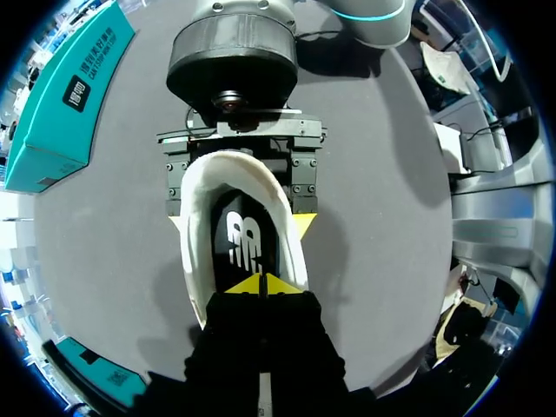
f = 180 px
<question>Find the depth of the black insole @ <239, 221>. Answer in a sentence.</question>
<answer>I'd estimate 15.3 centimeters.</answer>
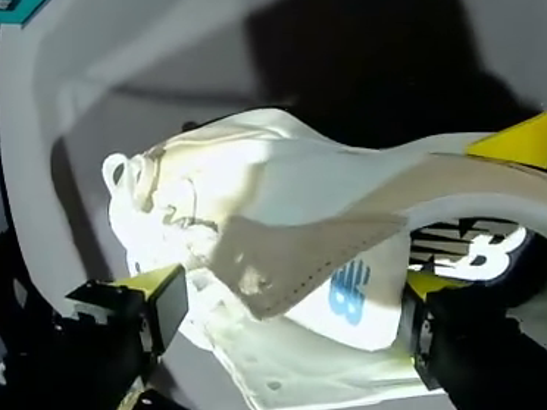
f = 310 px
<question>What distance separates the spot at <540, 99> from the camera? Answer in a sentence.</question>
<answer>It's roughly 10.7 centimeters from the lens.</answer>
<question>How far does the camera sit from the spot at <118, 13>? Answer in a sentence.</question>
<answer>It's about 22.4 centimeters away.</answer>
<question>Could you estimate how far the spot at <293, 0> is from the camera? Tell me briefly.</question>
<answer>15.2 centimeters from the camera.</answer>
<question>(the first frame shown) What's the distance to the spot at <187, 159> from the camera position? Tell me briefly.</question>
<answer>Looks like 13.3 centimeters.</answer>
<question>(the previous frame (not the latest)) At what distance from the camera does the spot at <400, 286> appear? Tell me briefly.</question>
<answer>20.1 centimeters from the camera.</answer>
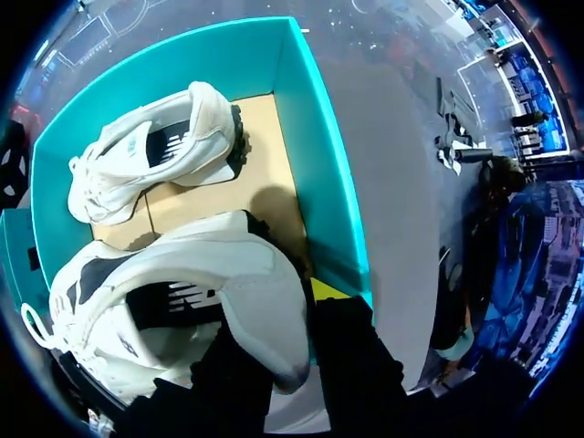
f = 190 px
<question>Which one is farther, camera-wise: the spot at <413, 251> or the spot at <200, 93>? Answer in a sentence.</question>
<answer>It would be the spot at <413, 251>.</answer>
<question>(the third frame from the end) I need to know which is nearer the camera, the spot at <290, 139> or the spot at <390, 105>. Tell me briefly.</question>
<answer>Closer: the spot at <290, 139></answer>
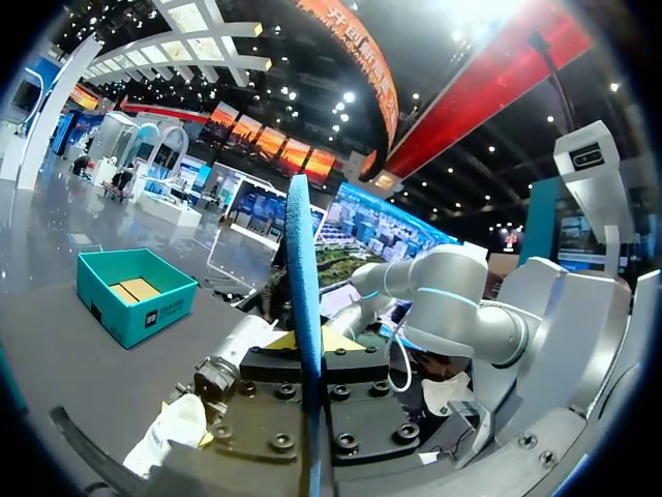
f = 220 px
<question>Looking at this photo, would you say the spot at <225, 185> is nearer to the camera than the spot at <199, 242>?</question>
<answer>no</answer>
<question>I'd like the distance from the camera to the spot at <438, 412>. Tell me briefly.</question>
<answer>122.8 centimeters, roughly.</answer>
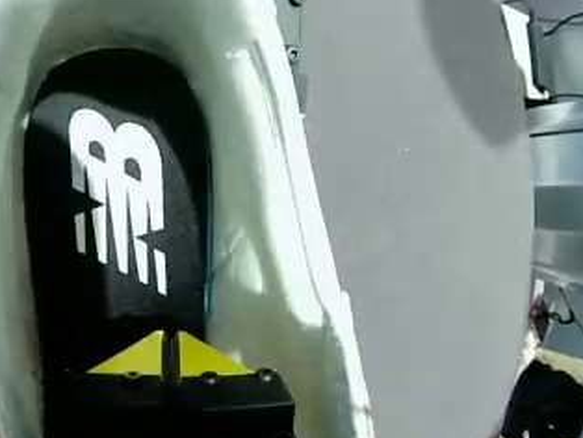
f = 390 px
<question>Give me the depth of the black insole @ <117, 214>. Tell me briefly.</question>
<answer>Estimated at 11.1 centimeters.</answer>
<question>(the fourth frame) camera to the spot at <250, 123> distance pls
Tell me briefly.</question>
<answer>Looks like 635.0 centimeters.</answer>
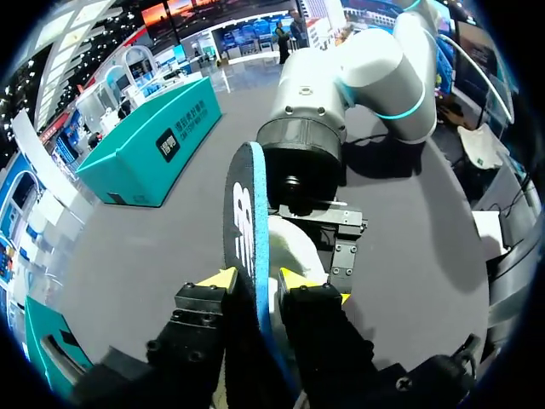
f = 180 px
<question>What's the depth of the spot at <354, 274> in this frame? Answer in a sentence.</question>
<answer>Its depth is about 18.0 centimeters.</answer>
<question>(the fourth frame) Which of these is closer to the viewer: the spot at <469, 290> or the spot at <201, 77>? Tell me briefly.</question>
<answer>the spot at <469, 290></answer>
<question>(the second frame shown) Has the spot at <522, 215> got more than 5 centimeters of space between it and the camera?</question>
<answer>yes</answer>
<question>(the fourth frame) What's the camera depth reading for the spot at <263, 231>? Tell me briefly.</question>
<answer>665.0 centimeters, roughly.</answer>
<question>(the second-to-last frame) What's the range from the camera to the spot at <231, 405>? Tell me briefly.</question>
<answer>Somewhere near 7.8 centimeters.</answer>
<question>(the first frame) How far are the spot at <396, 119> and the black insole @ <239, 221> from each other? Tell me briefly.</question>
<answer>Close to 27.2 centimeters.</answer>
